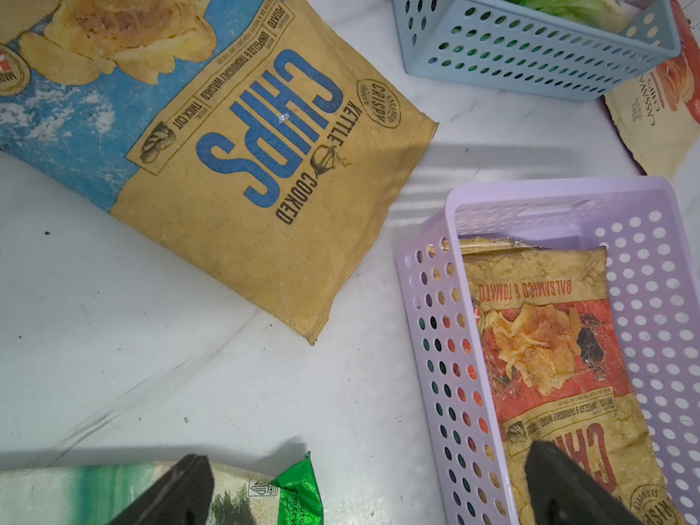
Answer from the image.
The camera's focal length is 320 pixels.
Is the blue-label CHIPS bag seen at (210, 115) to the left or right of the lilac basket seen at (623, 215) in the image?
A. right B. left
B

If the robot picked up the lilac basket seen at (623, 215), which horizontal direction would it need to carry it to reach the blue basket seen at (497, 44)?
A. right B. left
B

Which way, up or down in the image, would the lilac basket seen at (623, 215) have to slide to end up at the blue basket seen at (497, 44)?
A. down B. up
B

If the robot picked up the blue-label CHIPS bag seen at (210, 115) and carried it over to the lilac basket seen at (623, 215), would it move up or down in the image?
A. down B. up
A

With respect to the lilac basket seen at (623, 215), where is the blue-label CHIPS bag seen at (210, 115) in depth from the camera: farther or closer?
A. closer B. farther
A

